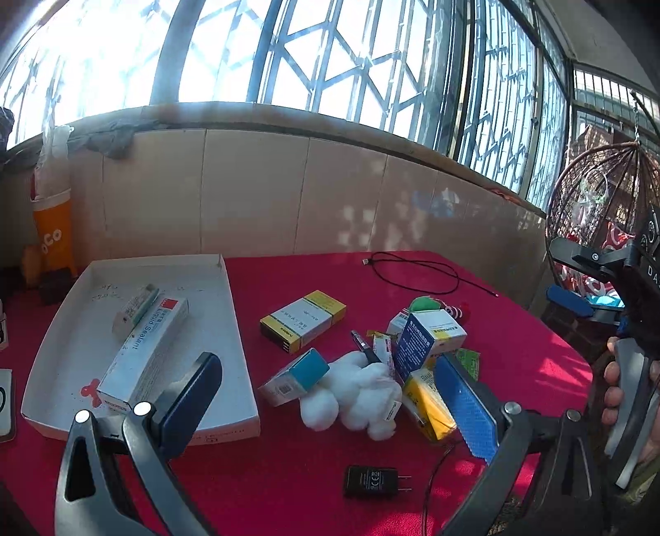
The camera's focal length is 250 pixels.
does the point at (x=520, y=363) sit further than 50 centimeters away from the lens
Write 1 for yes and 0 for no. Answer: 0
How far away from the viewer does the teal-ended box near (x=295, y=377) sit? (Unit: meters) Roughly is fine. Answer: From where the picture was taken, the teal-ended box near (x=295, y=377) is about 0.19 meters away.
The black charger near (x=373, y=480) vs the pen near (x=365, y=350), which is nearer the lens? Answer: Comparing how far the black charger near (x=373, y=480) and the pen near (x=365, y=350) are from the camera, the nearer is the black charger.
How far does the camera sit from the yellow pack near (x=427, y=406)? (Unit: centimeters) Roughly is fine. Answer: The z-distance from the camera to the yellow pack near (x=427, y=406) is 20 centimeters.
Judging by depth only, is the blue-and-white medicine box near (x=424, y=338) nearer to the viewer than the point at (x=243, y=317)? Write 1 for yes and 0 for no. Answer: 1
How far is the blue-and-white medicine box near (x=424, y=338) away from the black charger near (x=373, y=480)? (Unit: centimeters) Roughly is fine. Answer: The straight-line distance between the blue-and-white medicine box near (x=424, y=338) and the black charger near (x=373, y=480) is 15 centimeters.
